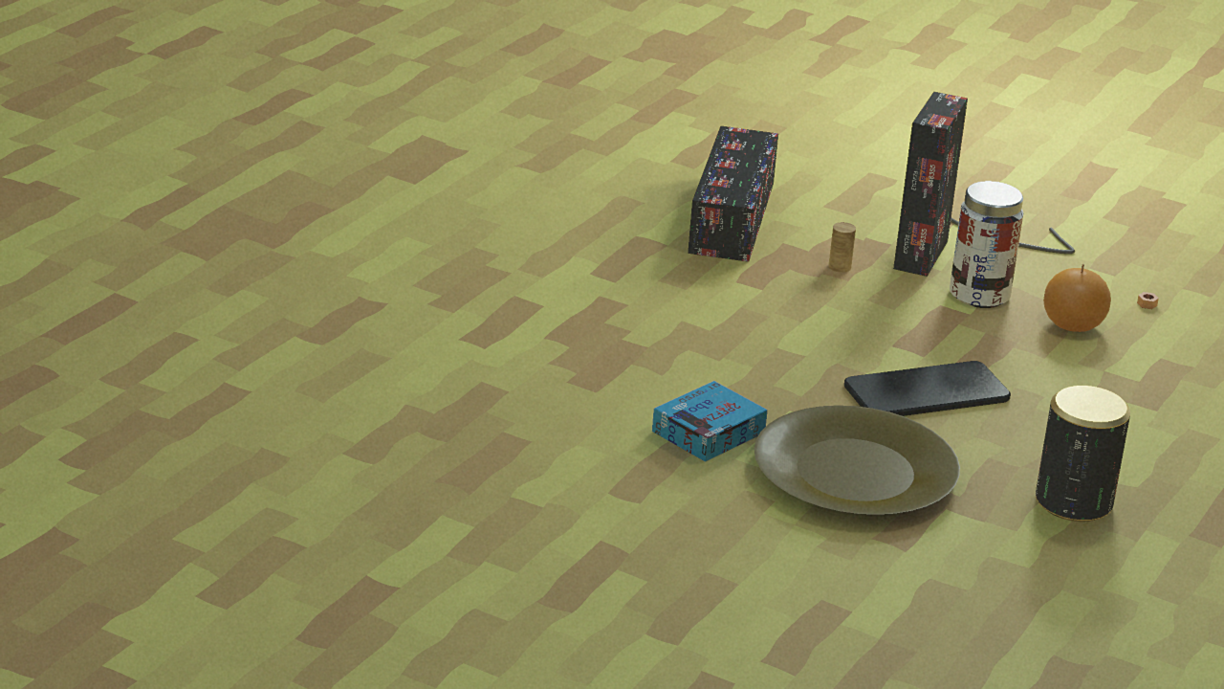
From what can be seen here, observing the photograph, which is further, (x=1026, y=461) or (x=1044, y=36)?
(x=1044, y=36)

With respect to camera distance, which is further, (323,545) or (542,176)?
(542,176)

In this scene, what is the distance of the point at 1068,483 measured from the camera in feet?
7.802

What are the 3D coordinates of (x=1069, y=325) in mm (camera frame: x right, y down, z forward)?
(486, -20, 2705)

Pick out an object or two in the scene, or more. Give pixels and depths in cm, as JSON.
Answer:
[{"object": "cylinder", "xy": [841, 247], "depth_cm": 280.2}, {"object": "plate", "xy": [857, 459], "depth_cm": 246.5}]

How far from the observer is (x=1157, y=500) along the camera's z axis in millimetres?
2440

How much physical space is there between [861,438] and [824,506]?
15.4cm

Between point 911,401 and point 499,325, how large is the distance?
438 mm

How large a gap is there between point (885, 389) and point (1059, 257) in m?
0.406

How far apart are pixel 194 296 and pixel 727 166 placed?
62.3 centimetres

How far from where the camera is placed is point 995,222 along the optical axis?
2.708m

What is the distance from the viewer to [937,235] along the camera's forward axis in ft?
9.265

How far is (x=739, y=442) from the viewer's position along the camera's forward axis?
248.0 cm

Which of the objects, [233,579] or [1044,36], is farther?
[1044,36]

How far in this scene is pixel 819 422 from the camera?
2.507 metres

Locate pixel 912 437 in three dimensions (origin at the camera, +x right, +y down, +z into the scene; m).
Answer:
(0.294, 0.091, 2.492)

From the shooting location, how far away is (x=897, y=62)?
11.005ft

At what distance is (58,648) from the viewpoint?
2.131 meters
